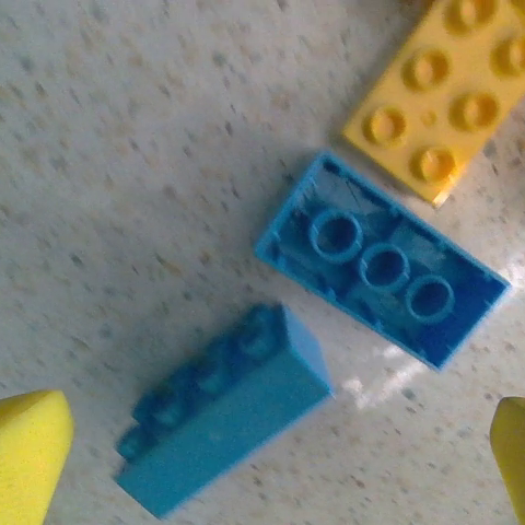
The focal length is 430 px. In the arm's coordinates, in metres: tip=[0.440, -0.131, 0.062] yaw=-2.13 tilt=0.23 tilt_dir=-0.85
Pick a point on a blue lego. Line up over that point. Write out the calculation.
Blue lego: at (258, 377)
Going straight down, the gripper lands at: (276, 379)
Gap right in the picture ~ -0.005 m
Gap up in the picture ~ 0.000 m
Picture right, in the arm's axes = (cos(yaw), sin(yaw)) = (cos(-2.13), sin(-2.13)) = (-0.531, -0.848)
Picture up, in the arm's axes = (-sin(yaw), cos(yaw)) = (0.848, -0.531)
Move = gap right * picture right + gap up * picture up = -0.005 * (-0.531, -0.848) + 0.000 * (0.848, -0.531) = (0.003, 0.004) m
New position = tip + move = (0.440, -0.131) + (0.003, 0.004) = (0.443, -0.127) m
Length of the move = sqrt(0.003**2 + 0.004**2) = 0.005 m
Lined up before the move (within 0.02 m)? 0.005 < 0.02, so yes
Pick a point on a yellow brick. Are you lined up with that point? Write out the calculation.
Yellow brick: at (475, 55)
Going straight down, the gripper lands at: (276, 379)
Gap right in the picture ~ 0.049 m
Gap up in the picture ~ 0.079 m
Picture right, in the arm's axes = (cos(yaw), sin(yaw)) = (cos(-2.13), sin(-2.13)) = (-0.531, -0.848)
Picture up, in the arm's axes = (-sin(yaw), cos(yaw)) = (0.848, -0.531)
Move = gap right * picture right + gap up * picture up = 0.049 * (-0.531, -0.848) + 0.079 * (0.848, -0.531) = (0.041, -0.084) m
New position = tip + move = (0.440, -0.131) + (0.041, -0.084) = (0.481, -0.215) m
Length of the move = sqrt(0.041**2 + (-0.084)**2) = 0.093 m
Lined up (within 0.02 m)? 0.093 >= 0.02, so no
